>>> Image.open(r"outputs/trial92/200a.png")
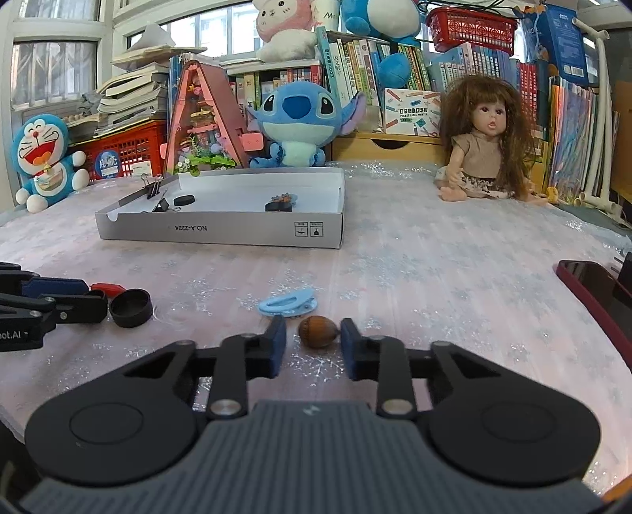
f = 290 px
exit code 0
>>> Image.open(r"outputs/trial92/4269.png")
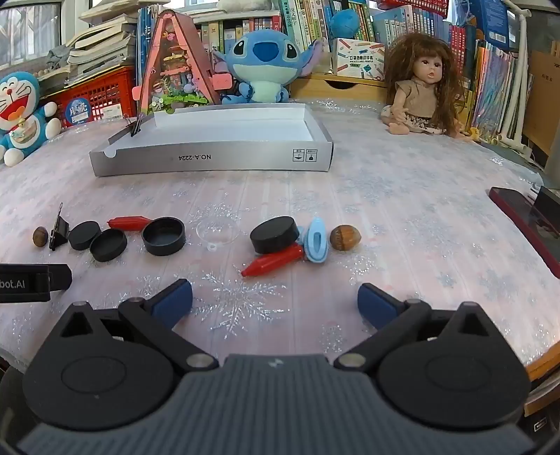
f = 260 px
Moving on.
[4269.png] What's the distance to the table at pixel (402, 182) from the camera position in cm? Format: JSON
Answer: {"answer_cm": 27.8}
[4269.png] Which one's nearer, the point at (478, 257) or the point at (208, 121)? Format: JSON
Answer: {"answer": "point at (478, 257)"}
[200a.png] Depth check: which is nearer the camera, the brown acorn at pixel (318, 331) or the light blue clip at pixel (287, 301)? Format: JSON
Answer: {"answer": "brown acorn"}
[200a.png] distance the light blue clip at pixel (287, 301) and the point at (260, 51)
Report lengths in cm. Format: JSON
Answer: {"answer_cm": 63.7}
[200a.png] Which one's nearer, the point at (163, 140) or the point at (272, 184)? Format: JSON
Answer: {"answer": "point at (272, 184)"}
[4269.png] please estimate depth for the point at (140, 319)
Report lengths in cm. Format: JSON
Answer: {"answer_cm": 7.1}
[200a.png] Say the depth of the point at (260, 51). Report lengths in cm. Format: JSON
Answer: {"answer_cm": 57.0}
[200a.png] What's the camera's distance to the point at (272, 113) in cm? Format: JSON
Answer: {"answer_cm": 46.0}
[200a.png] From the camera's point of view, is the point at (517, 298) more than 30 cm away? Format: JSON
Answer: {"answer": false}
